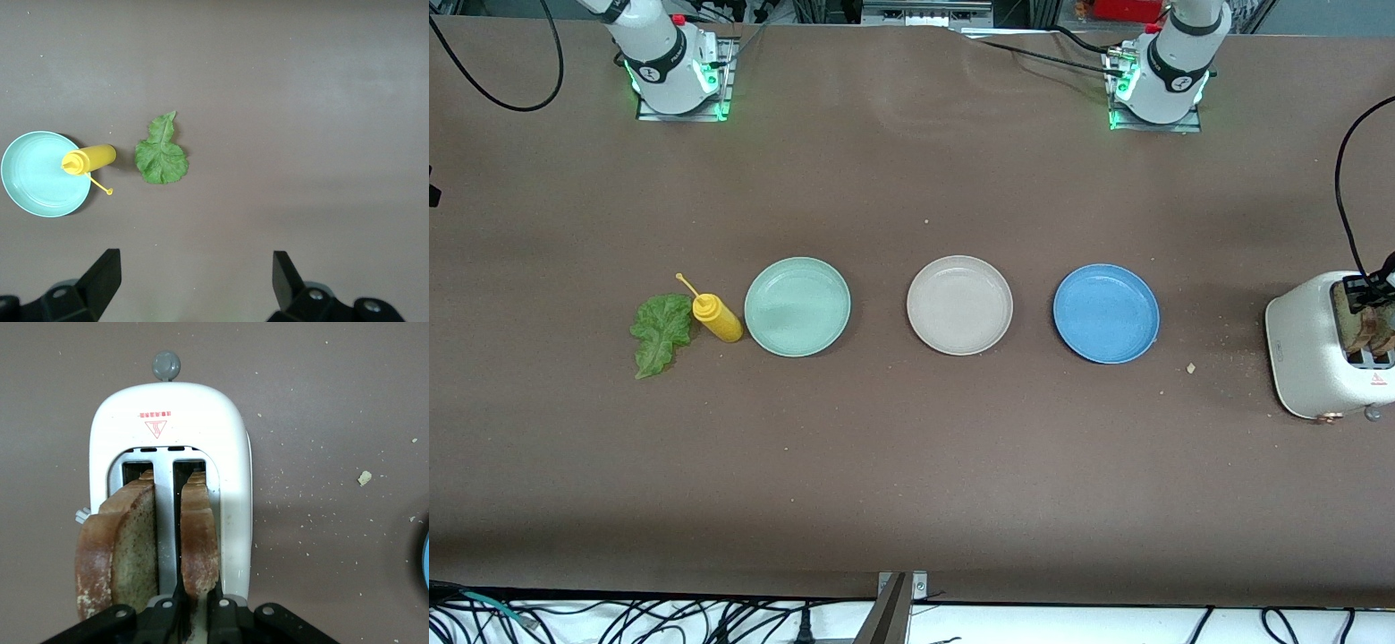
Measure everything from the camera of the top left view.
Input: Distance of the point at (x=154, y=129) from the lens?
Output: 58.6 centimetres.
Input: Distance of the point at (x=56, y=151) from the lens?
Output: 59.1 centimetres.
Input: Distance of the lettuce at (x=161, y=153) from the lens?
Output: 59.3 centimetres.
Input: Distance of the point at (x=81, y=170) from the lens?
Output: 45.5 centimetres.
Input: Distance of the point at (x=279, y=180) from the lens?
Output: 62.0 centimetres.
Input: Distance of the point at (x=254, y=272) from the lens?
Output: 65.7 centimetres.
